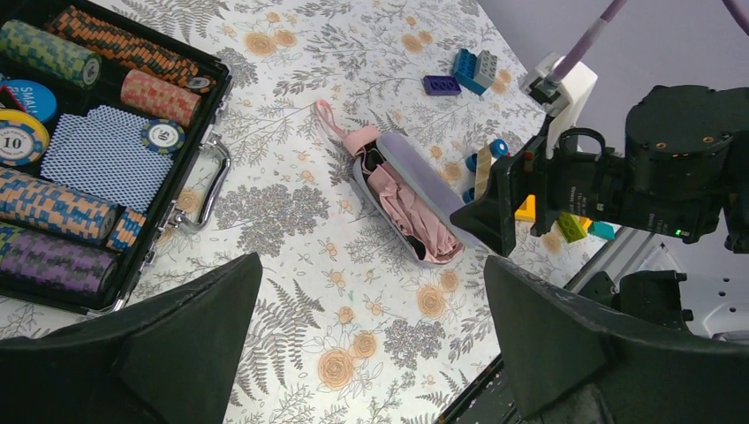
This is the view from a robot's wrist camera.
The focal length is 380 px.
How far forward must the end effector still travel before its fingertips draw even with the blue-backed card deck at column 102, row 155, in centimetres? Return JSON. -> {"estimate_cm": 19.1}
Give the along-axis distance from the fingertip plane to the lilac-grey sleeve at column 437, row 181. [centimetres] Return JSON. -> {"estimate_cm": 25.8}
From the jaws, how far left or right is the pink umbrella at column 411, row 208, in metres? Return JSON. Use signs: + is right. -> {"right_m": 0.043}
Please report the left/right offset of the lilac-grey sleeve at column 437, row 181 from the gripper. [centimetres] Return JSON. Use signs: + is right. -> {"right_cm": 7.9}
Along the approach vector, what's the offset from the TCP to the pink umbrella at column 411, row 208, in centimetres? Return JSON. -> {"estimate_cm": 21.4}
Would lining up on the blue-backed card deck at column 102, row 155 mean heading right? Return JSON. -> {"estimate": false}
